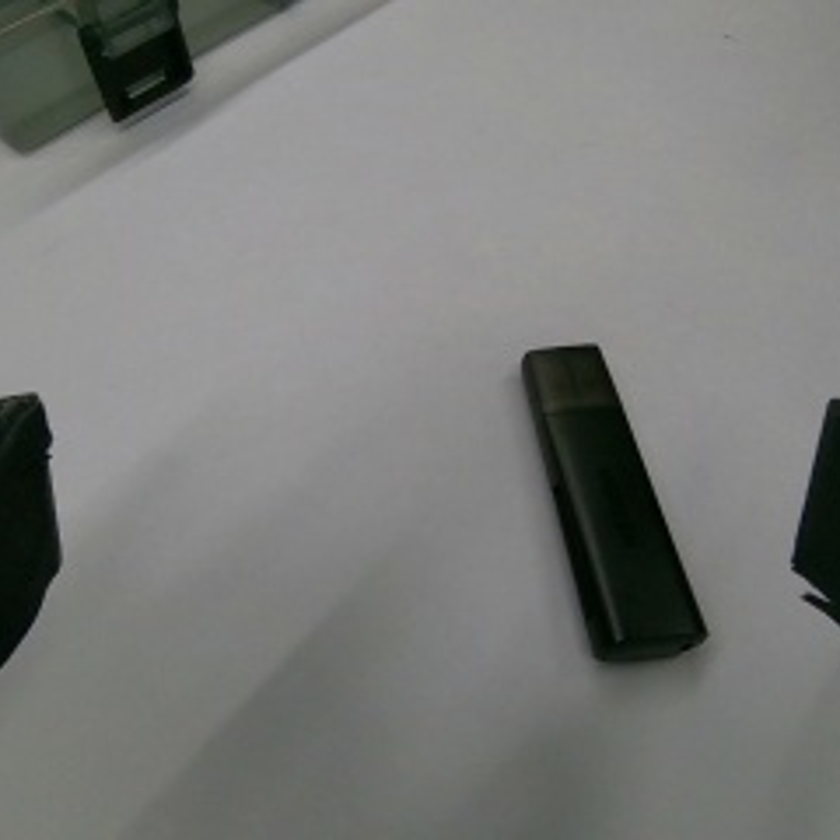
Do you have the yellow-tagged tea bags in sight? No.
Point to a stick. (610, 509)
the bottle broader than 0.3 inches Not in this picture.
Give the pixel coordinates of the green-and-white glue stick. Not in view.
